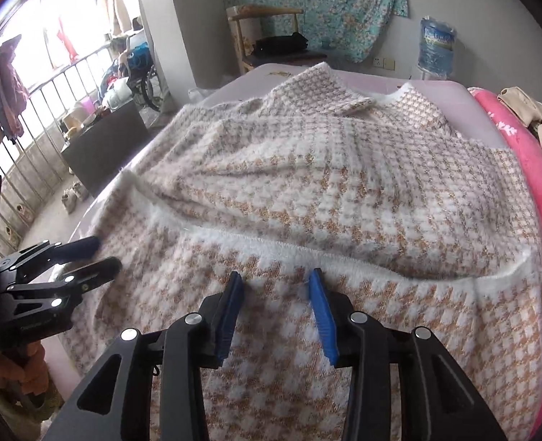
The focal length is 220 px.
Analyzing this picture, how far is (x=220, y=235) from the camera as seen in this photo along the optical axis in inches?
5.60

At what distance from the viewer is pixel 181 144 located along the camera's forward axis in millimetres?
222

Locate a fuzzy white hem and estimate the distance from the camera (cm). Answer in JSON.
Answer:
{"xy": [276, 237], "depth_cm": 13.0}

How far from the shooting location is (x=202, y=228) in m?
0.152

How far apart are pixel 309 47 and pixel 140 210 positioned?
167.2 centimetres

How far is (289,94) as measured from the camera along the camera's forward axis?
277 millimetres

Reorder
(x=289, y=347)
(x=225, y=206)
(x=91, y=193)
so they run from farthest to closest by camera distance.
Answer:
(x=91, y=193)
(x=225, y=206)
(x=289, y=347)

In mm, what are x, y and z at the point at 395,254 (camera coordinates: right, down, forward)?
(67, 18, 106)

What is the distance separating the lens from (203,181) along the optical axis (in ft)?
0.553

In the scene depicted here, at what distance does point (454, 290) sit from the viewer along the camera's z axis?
9.4cm

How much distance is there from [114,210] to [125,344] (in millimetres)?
167

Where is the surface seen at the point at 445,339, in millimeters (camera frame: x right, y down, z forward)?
(98, 67, 82)

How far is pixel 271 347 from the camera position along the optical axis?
0.308 ft

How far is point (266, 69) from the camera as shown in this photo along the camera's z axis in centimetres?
47.9

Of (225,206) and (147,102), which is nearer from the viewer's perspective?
(225,206)

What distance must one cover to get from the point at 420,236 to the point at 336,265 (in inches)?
2.08

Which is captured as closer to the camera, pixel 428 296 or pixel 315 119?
pixel 428 296

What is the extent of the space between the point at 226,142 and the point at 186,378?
0.664 ft
